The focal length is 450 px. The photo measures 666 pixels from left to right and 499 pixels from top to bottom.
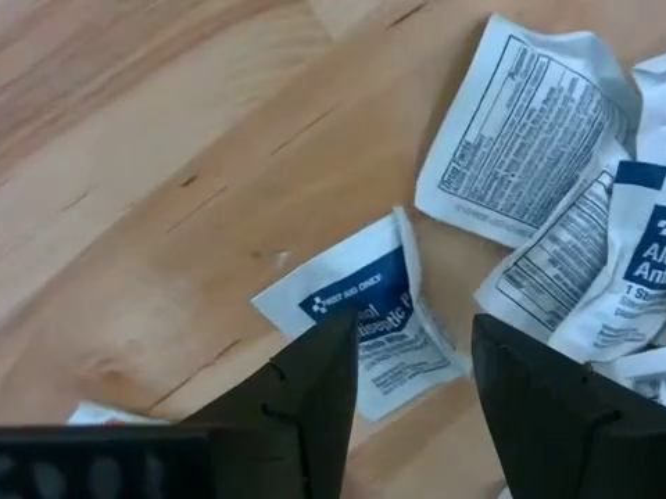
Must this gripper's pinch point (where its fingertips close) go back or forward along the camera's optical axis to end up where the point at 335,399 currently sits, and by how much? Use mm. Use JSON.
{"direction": "back", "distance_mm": 21}

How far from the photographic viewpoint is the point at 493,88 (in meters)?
0.097

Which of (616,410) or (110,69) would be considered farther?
(110,69)

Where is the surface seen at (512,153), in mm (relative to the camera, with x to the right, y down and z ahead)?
(42, -23, 102)

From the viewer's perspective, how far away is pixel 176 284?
11.3 cm

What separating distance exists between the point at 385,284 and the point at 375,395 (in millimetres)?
34

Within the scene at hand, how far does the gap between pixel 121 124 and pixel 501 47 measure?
0.275 ft

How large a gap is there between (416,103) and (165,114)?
55mm

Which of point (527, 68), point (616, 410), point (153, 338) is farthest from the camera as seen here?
point (153, 338)

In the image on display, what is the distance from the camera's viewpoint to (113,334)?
0.383 feet

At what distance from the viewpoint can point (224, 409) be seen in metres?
0.063

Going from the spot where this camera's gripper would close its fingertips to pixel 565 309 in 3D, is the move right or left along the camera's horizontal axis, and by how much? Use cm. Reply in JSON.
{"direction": "right", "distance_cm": 4.0}

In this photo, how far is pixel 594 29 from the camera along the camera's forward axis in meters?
0.097

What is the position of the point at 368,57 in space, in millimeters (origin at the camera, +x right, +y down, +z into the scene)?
(8, -42, 98)

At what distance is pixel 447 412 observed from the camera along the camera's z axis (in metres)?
0.127

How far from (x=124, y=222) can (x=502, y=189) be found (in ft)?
0.293

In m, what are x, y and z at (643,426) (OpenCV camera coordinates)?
(0.040, 0.023, 0.054)

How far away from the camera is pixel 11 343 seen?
117mm

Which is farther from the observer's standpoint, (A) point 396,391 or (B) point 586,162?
(A) point 396,391

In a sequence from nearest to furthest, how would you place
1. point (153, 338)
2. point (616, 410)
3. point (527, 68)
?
point (616, 410), point (527, 68), point (153, 338)

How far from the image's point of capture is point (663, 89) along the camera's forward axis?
9.5cm

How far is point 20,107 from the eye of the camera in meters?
0.100

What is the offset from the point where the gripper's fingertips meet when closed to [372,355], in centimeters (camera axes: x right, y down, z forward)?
(-0.9, 0.8, 1.0)

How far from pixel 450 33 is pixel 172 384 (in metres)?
0.110

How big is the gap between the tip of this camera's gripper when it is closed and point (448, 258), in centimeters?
2.1
